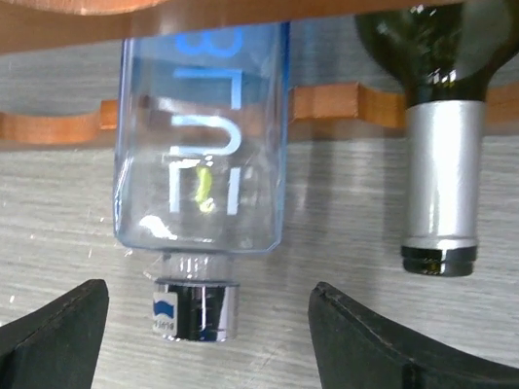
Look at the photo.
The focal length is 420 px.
[request] If objects in the photo were listed from top to bottom, which of the black cap @ (443, 263) or the dark bottle @ (440, 46) would come earlier?
[reply] the dark bottle
[request] As the wrist camera sees it, which direction, left or right, brings the gripper toward contact with the black cap @ (443, 263)?
[reply] right
